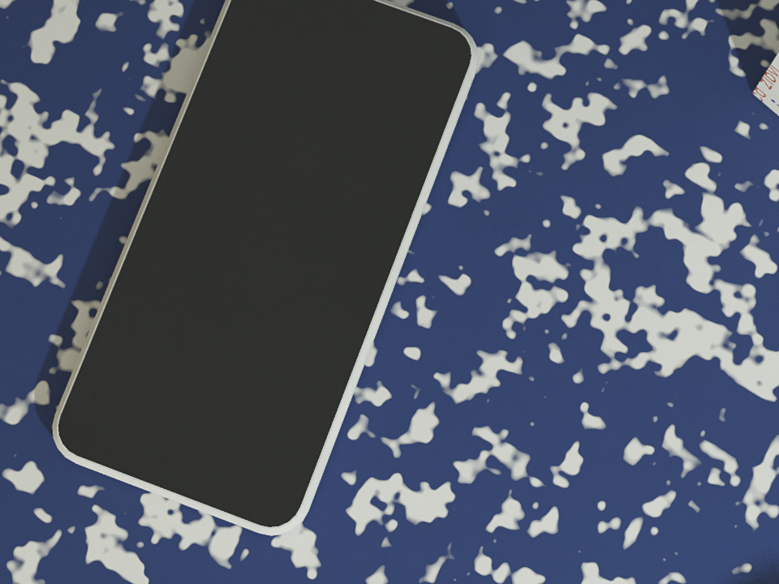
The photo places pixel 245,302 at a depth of 49 centimetres.
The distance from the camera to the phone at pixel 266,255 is 49 centimetres.
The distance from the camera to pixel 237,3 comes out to 51 centimetres.
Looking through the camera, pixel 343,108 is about 50 centimetres away.
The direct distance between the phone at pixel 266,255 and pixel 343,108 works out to 5 centimetres.
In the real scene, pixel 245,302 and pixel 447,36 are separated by 10 centimetres, point to point.
